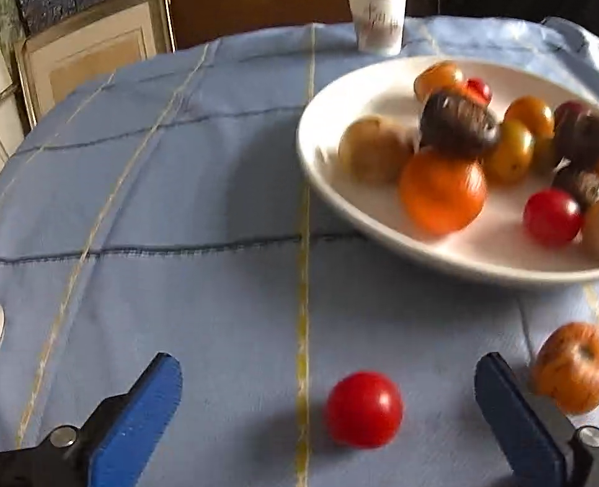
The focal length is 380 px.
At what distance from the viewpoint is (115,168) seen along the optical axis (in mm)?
310

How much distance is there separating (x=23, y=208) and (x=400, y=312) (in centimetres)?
34.0

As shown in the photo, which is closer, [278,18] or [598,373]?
[598,373]

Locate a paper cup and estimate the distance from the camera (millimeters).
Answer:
(377,17), 373 millimeters

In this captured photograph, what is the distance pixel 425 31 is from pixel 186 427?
20.59 inches

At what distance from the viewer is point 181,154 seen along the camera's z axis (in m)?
0.30

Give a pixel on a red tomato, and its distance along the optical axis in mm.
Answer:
[364, 409], 123 mm

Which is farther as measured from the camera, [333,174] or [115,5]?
[115,5]

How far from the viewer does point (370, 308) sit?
0.593 feet

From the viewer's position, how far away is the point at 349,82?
282 millimetres

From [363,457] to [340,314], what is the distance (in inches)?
2.77

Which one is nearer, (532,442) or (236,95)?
(532,442)

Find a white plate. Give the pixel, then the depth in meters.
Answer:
(333, 169), 0.233 meters

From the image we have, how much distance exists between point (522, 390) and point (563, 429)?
0.02m

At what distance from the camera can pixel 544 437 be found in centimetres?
6.4

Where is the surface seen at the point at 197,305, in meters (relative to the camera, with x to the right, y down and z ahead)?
(-0.055, 0.033, 0.197)

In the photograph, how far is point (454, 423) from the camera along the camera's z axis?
0.14 m

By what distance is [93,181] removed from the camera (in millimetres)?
302

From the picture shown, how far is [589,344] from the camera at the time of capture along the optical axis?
0.388 feet

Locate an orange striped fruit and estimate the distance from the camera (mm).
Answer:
[573, 367], 114 mm

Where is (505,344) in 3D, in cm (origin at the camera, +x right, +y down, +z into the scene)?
(9.5, 4.7, 15.4)
